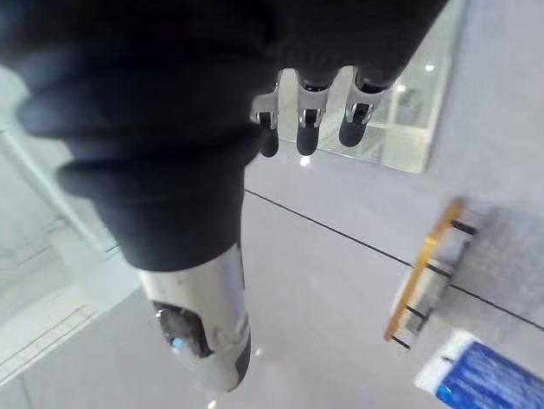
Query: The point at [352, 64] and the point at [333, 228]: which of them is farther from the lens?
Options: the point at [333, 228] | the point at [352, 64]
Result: the point at [333, 228]
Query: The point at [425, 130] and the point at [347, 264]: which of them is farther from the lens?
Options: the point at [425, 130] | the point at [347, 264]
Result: the point at [347, 264]
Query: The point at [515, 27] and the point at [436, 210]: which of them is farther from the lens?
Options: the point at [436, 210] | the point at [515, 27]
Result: the point at [436, 210]
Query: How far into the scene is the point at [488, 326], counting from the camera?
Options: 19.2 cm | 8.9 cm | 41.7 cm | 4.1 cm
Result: 41.7 cm
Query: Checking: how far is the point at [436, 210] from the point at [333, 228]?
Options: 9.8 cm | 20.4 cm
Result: 20.4 cm
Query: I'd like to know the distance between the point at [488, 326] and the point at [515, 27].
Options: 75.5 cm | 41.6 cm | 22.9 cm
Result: 41.6 cm
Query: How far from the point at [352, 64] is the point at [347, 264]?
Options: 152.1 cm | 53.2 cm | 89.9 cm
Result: 53.2 cm
